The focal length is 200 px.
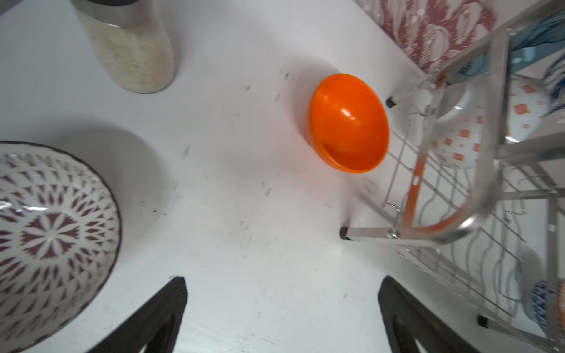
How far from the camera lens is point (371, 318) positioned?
261 mm

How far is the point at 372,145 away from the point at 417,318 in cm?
21.1

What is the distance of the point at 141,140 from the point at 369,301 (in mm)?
327

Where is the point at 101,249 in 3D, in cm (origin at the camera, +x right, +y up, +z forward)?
(-14.3, -5.7, 15.7)

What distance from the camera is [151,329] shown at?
71 mm

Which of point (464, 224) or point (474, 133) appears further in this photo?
point (474, 133)

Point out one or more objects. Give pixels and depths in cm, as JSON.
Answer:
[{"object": "orange bowl", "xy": [348, 122], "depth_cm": 26.9}, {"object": "dish rack", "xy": [458, 227], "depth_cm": 14.5}]

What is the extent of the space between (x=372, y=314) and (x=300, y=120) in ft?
0.855

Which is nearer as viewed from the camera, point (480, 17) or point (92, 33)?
point (92, 33)

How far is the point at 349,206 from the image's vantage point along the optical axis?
0.911 ft

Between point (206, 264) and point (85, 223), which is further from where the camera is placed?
point (206, 264)

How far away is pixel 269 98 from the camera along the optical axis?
259mm

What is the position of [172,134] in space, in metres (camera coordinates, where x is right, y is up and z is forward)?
(-0.116, 0.037, 0.210)

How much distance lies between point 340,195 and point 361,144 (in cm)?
6.9

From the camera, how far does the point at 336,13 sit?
334 mm

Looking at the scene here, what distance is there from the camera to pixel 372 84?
1.105 ft

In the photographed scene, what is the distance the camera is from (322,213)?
0.853ft

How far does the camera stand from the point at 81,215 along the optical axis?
16.1 centimetres
